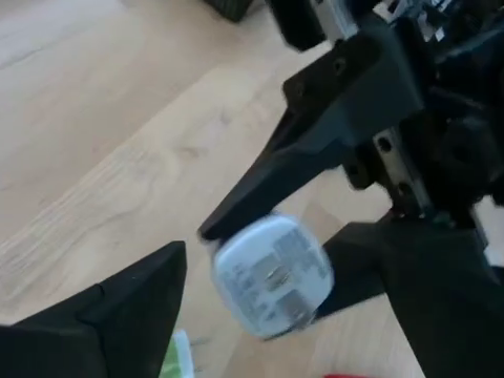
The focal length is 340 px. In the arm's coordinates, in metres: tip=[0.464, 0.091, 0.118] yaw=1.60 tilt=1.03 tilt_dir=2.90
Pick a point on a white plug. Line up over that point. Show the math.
White plug: at (272, 268)
Where the gripper would land: (187, 331)
Gap right in the picture: about -0.010 m, after correcting for the viewing angle (in raw pixels, the point is right of the landing spot)
Gap up in the picture: about -0.012 m, after correcting for the viewing angle (in raw pixels, the point is above the landing spot)
Picture right, in the arm's axes = (cos(yaw), sin(yaw)) = (cos(1.60), sin(1.60)) = (-0.029, 1.000)
Picture up, in the arm's axes = (-sin(yaw), cos(yaw)) = (-1.000, -0.029)
Move = gap right * picture right + gap up * picture up = -0.010 * (-0.029, 1.000) + (-0.012) * (-1.000, -0.029) = (0.012, -0.010) m
Goal = tip + move = (0.464, 0.091) + (0.012, -0.010) = (0.476, 0.081) m
Distance to move = sqrt(0.012^2 + (-0.010)^2) = 0.016 m
Lined up before moving (within 0.02 m)? 0.016 < 0.02, so yes
